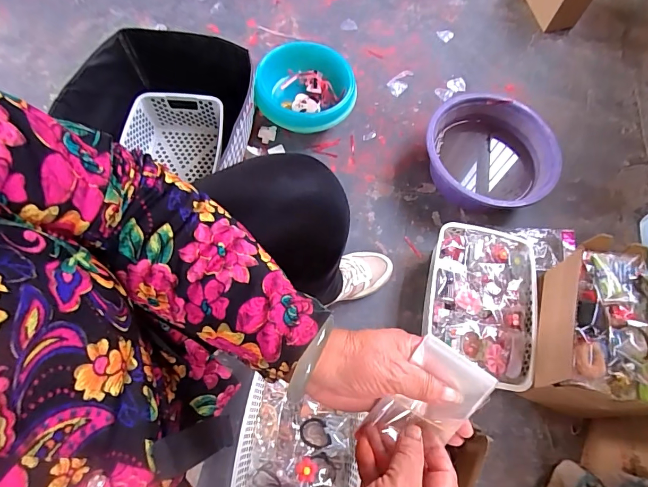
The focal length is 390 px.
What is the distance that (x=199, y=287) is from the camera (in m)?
0.304

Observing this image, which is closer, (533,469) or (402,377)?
(402,377)

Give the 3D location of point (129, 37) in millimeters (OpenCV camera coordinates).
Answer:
(-440, -467, 892)

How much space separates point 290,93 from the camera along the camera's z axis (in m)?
0.995

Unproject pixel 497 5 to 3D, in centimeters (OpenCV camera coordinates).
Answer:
(51.6, -70.6, 116.7)

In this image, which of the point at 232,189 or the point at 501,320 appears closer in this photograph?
the point at 232,189

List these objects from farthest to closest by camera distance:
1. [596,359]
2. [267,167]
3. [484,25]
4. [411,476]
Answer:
[484,25] > [596,359] > [267,167] > [411,476]

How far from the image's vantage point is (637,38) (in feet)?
3.851

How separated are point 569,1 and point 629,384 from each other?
1007 millimetres

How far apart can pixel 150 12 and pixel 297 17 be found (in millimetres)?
442

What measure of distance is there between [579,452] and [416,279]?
42.9 centimetres

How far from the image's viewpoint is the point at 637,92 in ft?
3.596

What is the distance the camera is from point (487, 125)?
0.940m

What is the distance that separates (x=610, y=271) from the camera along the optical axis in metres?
0.642

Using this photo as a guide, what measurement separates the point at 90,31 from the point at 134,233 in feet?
3.597

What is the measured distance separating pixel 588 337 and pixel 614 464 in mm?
224

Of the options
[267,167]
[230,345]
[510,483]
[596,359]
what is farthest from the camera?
[510,483]

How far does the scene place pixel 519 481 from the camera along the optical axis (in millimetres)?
709

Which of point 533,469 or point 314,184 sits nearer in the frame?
point 314,184

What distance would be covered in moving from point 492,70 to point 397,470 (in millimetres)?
1042

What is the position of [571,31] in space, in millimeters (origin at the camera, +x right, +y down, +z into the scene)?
(723, -619, 1149)

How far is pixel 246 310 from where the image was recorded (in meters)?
0.302

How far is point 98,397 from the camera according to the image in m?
0.230
